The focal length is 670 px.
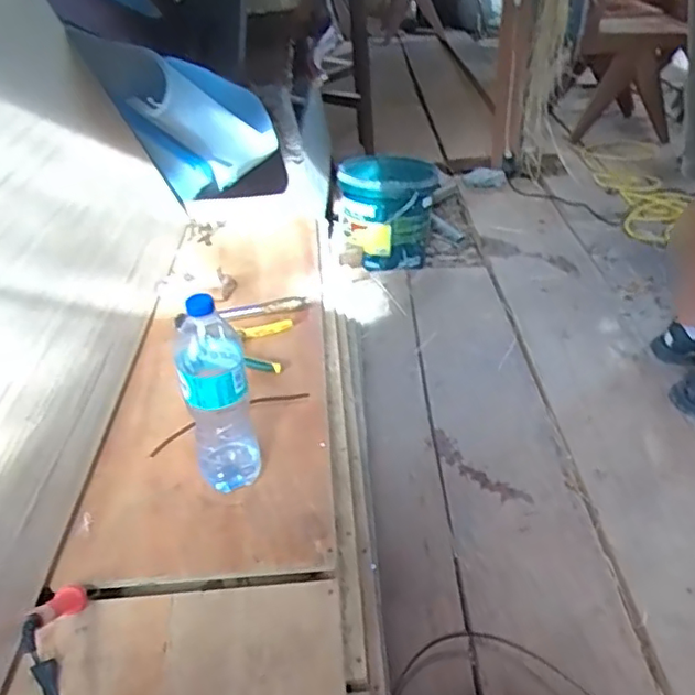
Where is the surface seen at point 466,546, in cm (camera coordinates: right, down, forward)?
(21.0, 35.2, 115.6)

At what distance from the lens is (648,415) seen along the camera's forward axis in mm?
1420

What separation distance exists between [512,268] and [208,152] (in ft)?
3.215

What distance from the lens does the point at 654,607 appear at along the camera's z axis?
41.05 inches

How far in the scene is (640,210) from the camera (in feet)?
7.588

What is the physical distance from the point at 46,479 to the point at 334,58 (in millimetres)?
2297

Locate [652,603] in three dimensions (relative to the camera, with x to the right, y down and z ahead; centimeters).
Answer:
(49.7, 41.6, 105.0)

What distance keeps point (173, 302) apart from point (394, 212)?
0.946 meters

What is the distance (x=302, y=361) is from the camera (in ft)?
3.565

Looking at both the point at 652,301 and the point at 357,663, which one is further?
the point at 652,301

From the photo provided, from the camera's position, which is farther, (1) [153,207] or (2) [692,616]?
(1) [153,207]

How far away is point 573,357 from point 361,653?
1.076 meters

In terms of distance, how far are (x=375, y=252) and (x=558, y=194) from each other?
84.7cm

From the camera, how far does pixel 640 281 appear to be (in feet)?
6.331

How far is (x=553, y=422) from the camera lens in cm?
141.8

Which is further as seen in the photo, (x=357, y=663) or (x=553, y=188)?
(x=553, y=188)

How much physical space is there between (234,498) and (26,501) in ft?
0.781

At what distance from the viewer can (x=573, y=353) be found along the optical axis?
1.642 meters

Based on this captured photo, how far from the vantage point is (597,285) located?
1911 millimetres

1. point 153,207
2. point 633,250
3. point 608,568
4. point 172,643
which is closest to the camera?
point 172,643

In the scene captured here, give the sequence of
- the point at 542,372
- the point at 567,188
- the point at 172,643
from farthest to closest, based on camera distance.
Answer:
1. the point at 567,188
2. the point at 542,372
3. the point at 172,643

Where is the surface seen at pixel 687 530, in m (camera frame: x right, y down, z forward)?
(0.609, 0.327, 1.156)

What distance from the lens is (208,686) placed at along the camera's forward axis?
65.6 cm
